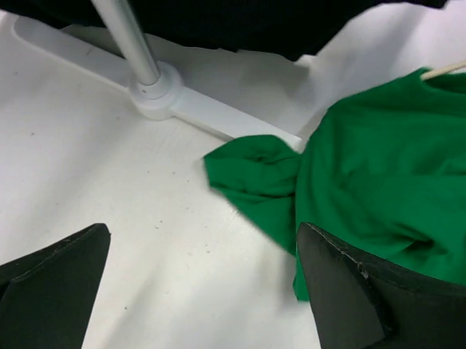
Query: Estimate the left/right move needed to align the gripper with the cloth at column 378, row 177. (in millimeters)
Result: 159 millimeters to the right to line up with the cloth at column 378, row 177.
